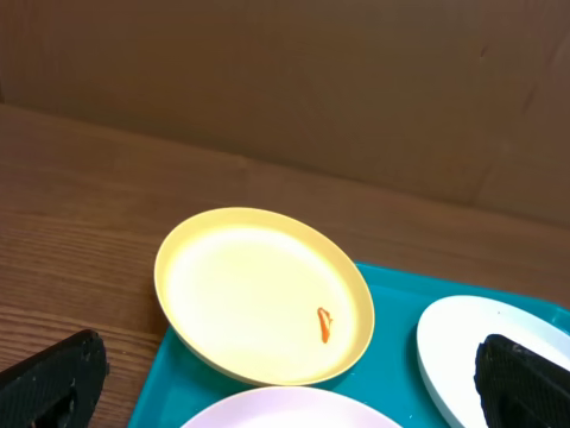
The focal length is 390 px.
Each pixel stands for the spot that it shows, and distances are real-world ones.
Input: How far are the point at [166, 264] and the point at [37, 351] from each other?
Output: Approximately 10.1 centimeters.
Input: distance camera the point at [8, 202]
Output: Around 38.7 centimeters.
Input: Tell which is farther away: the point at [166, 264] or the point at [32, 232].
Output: That would be the point at [32, 232].
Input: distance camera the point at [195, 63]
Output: It's 54.9 centimeters away.
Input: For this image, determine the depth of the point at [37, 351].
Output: It's about 25.9 centimeters away.
